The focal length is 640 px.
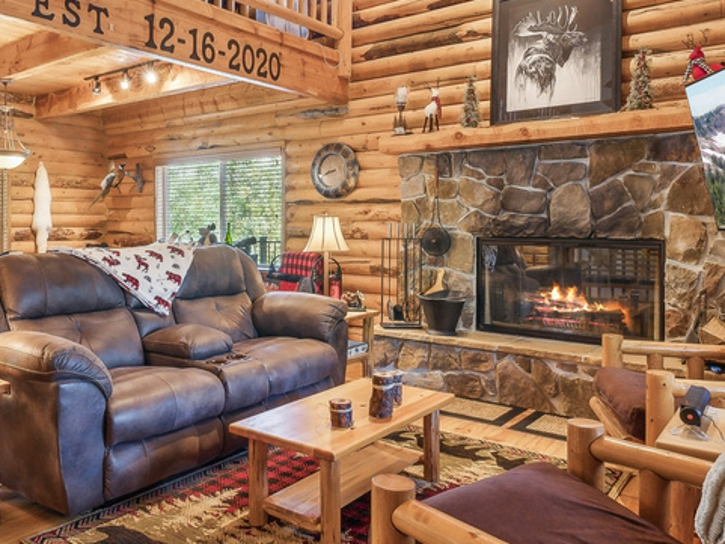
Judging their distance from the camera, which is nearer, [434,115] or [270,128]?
[434,115]

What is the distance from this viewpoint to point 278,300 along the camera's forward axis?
4.04m

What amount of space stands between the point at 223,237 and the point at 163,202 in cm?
107

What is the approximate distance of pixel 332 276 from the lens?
5.63 m

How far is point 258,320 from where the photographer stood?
13.3 ft

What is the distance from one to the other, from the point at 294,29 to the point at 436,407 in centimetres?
394

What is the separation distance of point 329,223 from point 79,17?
239 centimetres

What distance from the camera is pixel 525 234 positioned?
15.5 feet

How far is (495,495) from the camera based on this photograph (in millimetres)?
1581

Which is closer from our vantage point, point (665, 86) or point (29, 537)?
point (29, 537)

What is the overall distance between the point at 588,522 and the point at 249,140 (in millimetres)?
5391

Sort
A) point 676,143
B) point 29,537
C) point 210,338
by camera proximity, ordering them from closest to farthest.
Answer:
point 29,537 < point 210,338 < point 676,143

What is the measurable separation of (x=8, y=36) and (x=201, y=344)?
3.26 meters

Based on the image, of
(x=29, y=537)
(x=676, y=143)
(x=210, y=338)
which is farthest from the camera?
(x=676, y=143)

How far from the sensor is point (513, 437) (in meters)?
3.79

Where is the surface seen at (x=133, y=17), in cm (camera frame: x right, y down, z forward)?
(-132, -145, 340)

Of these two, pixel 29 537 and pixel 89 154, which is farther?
pixel 89 154

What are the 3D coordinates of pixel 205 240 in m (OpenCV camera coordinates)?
(-1.53, -0.31, 5.90)

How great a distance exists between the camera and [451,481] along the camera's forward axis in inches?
121

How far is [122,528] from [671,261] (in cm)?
350

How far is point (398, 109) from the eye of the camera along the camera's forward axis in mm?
5070

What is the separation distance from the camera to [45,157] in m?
6.95

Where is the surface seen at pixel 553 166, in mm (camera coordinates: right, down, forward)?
(1250, -736, 4627)
